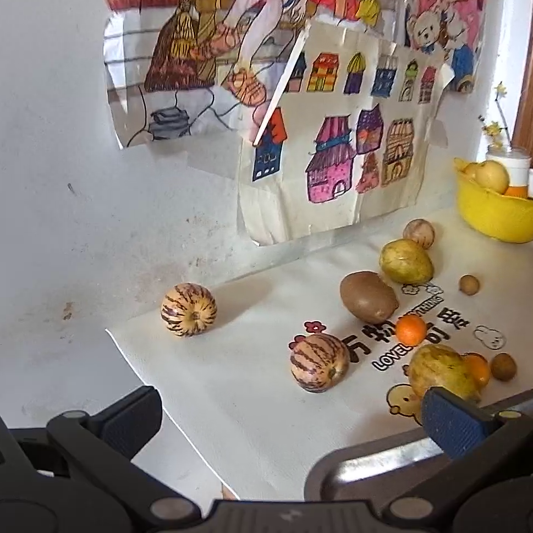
Prompt: Set the gripper width for the striped melon at (188, 310): how wide is it? Round it.
Response: 2 inches

Prompt: depth check: the yellow bowl vs the striped melon at (188, 310), which is farther
Response: the yellow bowl

Prompt: Determine the distance from the small brown fruit at (503, 365) to the kiwi at (365, 295). Round it.
Response: 6 inches

